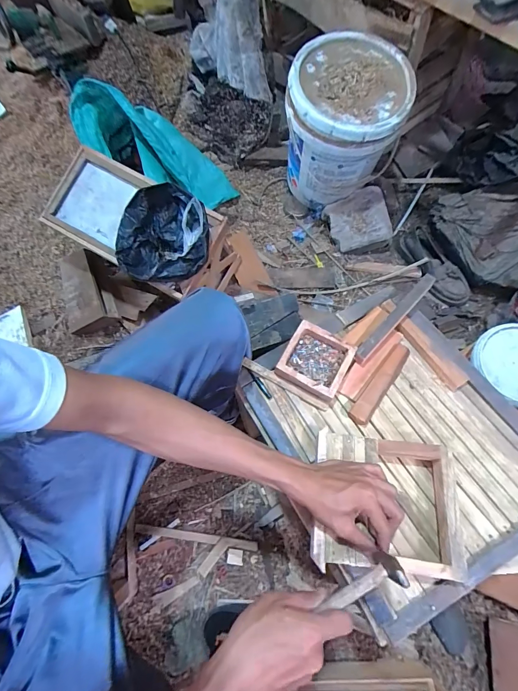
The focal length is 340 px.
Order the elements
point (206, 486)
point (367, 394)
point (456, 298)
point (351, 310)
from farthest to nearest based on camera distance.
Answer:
1. point (456, 298)
2. point (206, 486)
3. point (351, 310)
4. point (367, 394)

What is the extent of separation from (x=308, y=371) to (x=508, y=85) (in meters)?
1.32

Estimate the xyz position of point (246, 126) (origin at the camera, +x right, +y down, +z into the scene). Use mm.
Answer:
(-44, -767, 1191)

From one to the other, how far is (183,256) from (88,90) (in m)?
0.57

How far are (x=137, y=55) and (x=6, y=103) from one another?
59.1 cm

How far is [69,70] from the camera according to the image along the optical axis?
1.11 metres

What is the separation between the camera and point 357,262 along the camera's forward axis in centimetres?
105.9

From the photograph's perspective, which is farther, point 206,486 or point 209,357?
point 206,486

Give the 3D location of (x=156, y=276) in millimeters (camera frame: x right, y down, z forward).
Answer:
(-200, -135, 663)

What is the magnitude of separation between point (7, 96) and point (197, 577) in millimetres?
1782

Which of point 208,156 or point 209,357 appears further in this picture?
point 208,156

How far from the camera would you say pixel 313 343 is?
0.55m

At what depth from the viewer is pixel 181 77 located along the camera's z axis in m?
1.23

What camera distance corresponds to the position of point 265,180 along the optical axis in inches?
46.87

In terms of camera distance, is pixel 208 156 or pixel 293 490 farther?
pixel 208 156

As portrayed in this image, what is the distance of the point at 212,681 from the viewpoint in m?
0.28

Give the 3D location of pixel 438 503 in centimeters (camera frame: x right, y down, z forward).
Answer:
(23.4, 20.6, 44.2)

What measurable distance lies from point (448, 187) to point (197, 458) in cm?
118.8

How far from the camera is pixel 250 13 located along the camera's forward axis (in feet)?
3.24

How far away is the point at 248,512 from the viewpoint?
76.7 cm

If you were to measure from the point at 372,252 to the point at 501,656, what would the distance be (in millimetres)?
1000

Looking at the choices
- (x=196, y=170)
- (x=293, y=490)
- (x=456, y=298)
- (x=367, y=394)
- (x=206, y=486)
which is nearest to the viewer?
(x=293, y=490)

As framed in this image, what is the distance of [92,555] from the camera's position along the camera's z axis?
38.8cm
